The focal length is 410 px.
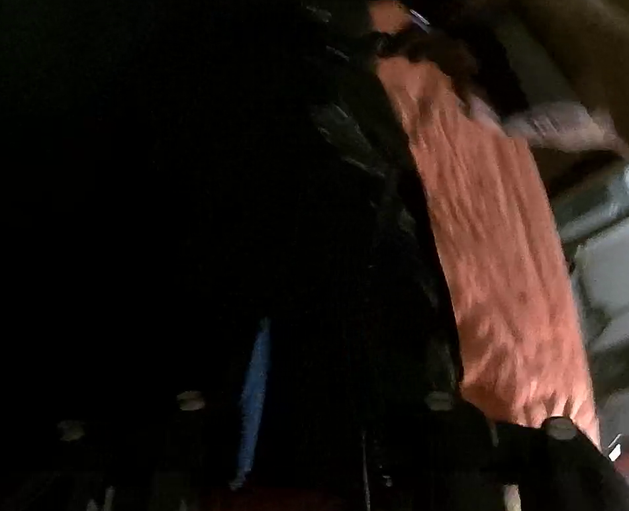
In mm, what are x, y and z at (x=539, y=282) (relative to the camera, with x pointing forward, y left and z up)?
(530, -321, -44)

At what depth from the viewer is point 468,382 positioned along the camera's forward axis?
0.32 m

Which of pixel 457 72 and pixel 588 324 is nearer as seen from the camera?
pixel 457 72

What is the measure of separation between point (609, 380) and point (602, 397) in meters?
0.15

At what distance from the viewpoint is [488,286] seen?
1.357 feet

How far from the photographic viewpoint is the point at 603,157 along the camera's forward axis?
1.14 m

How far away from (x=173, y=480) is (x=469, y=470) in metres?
0.06

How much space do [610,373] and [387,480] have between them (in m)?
3.64

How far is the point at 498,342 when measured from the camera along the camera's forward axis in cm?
38.4

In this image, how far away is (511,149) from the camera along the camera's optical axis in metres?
0.68

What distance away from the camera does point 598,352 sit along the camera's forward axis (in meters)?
2.83

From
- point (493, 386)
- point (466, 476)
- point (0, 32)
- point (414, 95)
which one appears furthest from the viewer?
point (414, 95)

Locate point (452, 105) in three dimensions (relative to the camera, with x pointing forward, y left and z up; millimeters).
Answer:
(565, -208, 221)

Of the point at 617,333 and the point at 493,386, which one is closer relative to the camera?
the point at 493,386

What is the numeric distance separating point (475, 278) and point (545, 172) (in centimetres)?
116.4

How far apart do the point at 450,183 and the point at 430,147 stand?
0.05 m

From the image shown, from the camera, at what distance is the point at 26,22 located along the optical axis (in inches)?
6.57

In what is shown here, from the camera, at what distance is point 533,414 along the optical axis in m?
0.39

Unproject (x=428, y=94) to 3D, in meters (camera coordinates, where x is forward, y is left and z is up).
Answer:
(0.515, -0.155, 0.216)

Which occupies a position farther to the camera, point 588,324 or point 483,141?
point 588,324

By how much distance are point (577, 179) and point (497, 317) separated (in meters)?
1.14

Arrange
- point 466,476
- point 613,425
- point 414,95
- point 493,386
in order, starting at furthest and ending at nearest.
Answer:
point 613,425
point 414,95
point 493,386
point 466,476

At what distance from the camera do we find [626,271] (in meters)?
2.79
